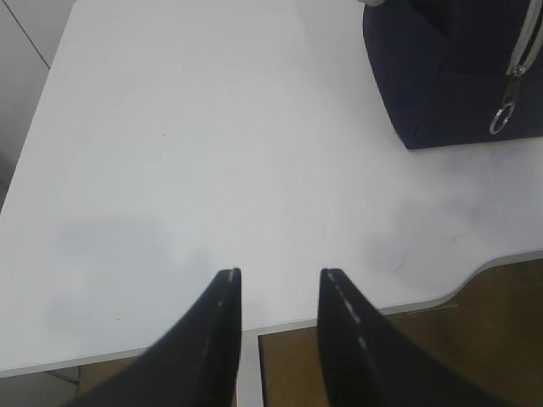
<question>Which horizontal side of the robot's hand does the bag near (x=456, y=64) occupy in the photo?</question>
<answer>Right.</answer>
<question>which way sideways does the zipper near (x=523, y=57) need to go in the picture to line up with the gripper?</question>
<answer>Left.</answer>
